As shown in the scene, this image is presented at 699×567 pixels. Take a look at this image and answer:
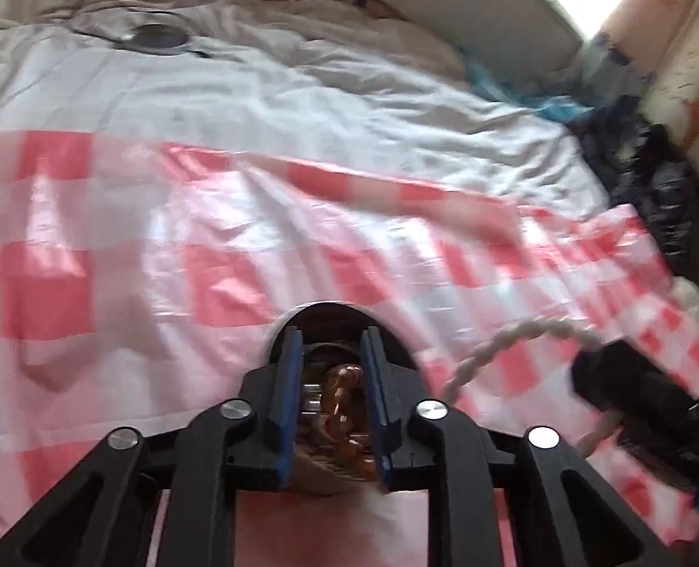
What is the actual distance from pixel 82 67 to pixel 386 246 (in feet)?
1.259

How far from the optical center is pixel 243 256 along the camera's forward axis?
24.1 centimetres

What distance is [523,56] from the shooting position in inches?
39.96

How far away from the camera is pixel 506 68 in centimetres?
104.3

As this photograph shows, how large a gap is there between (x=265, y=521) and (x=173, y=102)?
0.350 metres

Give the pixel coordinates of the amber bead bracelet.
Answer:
(345, 414)

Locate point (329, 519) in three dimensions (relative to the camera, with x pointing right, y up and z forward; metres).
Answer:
(-0.008, -0.126, 0.169)

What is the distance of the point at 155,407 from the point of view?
155mm

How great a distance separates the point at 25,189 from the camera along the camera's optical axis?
0.159 m

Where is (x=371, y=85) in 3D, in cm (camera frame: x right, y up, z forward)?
(4.3, 34.2, 58.2)

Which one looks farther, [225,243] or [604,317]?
[604,317]

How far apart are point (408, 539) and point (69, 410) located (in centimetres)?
19.0

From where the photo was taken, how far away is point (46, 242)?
0.156 meters

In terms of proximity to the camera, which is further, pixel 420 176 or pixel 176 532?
pixel 420 176

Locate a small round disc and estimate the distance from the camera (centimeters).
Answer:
(158, 34), 37.3 centimeters

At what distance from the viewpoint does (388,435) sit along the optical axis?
0.077m

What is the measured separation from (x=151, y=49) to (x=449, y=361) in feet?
1.570

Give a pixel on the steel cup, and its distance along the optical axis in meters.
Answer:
[324, 474], 0.147 meters

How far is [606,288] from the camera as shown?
0.501 m

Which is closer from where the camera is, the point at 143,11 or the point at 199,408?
the point at 199,408
